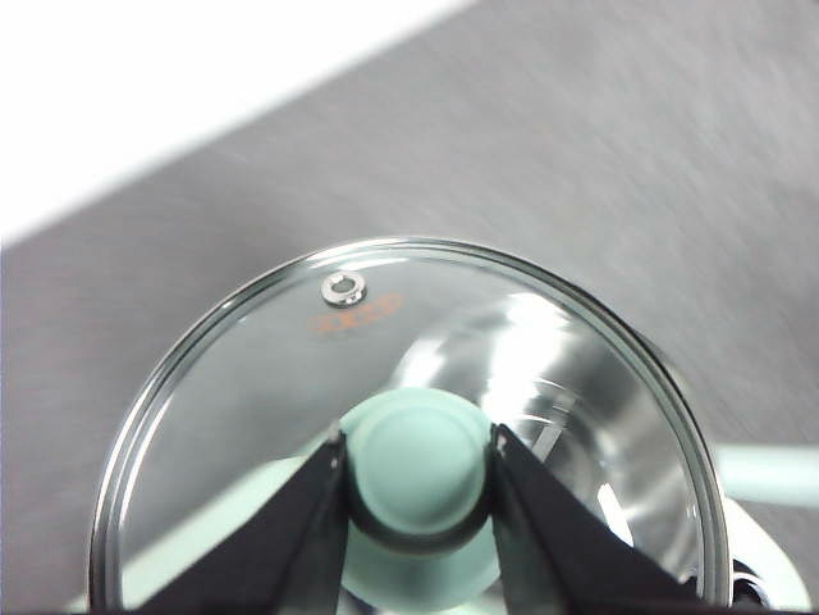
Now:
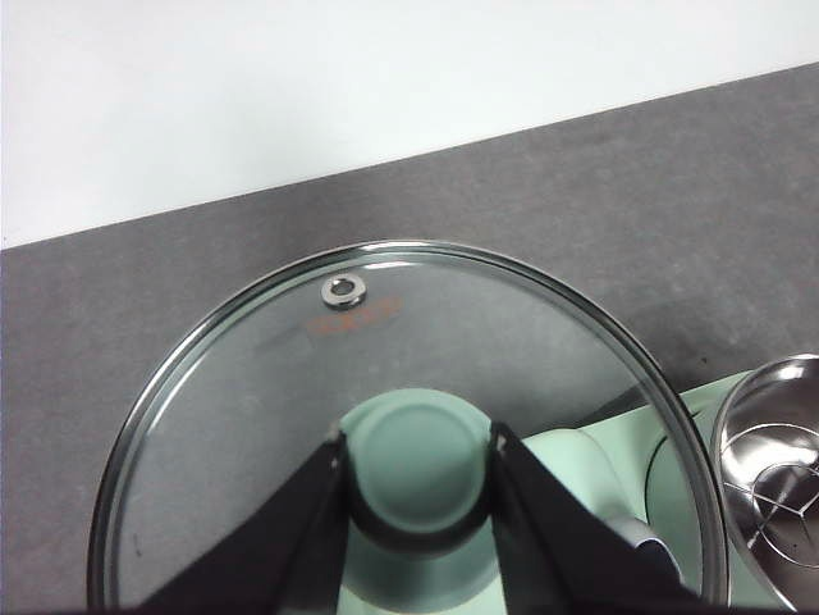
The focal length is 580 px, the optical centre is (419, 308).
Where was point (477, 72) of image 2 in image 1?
[123, 79]
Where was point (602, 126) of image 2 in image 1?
[311, 99]
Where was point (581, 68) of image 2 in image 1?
[254, 44]
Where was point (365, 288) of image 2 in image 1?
moved
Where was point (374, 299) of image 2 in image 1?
moved
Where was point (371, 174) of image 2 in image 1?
[56, 223]
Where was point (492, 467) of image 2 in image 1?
on the gripper
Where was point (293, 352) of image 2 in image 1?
moved
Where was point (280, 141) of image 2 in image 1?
out of view
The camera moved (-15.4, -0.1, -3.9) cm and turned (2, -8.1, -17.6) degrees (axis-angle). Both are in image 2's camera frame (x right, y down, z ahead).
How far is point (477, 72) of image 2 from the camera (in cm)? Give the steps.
Same point in image 1: (123, 79)
Lens distortion: small
Corrected for the turn = (123, 79) rotated by (-2, 8.1, 17.6) degrees = (295, 51)
Disparity in x = 295 − 477 = -182 px
Pixels from centre = 295 − 419 = -124 px
Depth = (focal length × move right − pixels from centre × move ahead) / disparity = (580 × (-15.4) − (-124) × (-3.9)) / (-182) = (-8932 − 483.6) / (-182) = -9415.6 / (-182) = 51.7 cm
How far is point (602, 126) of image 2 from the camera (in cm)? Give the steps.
Same point in image 1: (311, 99)
Lens distortion: small
Corrected for the turn = (311, 99) rotated by (-2, 8.1, 17.6) degrees = (457, 113)
Disparity in x = 457 − 602 = -145 px
Pixels from centre = 457 − 419 = 38 px
Depth = (focal length × move right − pixels from centre × move ahead) / disparity = (580 × (-15.4) − 38 × (-3.9)) / (-145) = (-8932 − (-148.2)) / (-145) = -8783.8 / (-145) = 60.6 cm
